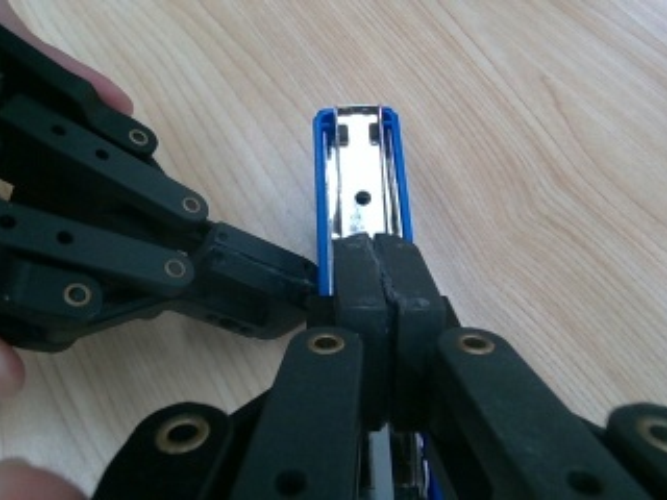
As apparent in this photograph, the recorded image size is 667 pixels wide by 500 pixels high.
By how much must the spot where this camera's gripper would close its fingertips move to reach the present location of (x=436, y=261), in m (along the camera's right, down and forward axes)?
(0.026, -0.003, 0.043)

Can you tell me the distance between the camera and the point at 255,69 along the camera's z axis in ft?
0.644

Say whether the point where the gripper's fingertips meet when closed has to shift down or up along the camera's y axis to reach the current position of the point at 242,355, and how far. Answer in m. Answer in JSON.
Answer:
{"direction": "down", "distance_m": 0.027}

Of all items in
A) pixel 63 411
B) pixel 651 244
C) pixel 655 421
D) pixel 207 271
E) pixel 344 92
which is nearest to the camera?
pixel 655 421

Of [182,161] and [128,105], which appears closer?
[128,105]

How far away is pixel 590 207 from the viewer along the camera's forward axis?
0.164 metres

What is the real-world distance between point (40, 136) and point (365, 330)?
0.071 meters

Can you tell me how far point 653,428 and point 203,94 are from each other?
185mm

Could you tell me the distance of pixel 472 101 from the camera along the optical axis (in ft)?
0.614

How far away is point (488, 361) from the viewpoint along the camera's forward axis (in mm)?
79

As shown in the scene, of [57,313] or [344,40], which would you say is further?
[344,40]

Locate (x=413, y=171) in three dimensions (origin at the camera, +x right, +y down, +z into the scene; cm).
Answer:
(3.1, -3.0, 17.2)

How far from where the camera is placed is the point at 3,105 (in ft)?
0.269

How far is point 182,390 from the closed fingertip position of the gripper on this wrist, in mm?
71

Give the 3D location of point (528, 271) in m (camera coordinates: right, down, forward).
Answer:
(0.066, 0.007, 0.153)

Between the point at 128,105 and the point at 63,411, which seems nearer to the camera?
the point at 128,105

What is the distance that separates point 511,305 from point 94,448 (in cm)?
13.5

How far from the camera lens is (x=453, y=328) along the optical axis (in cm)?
9.3

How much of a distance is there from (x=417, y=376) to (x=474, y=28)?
179 millimetres

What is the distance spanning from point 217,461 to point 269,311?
45 mm

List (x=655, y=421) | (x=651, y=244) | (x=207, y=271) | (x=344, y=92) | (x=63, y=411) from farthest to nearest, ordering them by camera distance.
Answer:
(x=344, y=92) > (x=651, y=244) > (x=63, y=411) > (x=207, y=271) > (x=655, y=421)

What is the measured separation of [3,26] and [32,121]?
2.4cm

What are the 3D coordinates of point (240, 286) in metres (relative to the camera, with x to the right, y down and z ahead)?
(-0.020, 0.008, 0.096)

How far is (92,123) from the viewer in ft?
0.301

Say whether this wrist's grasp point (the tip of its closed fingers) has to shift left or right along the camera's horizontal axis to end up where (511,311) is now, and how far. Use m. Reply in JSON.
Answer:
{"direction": "right", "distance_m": 0.049}

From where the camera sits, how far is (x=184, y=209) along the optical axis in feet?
0.314

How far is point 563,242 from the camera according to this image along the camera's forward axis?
0.158 meters
